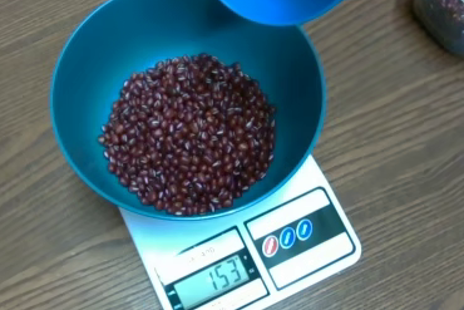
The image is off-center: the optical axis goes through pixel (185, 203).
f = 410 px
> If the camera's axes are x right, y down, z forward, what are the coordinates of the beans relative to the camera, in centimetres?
(0.4, -5.0, 29.4)
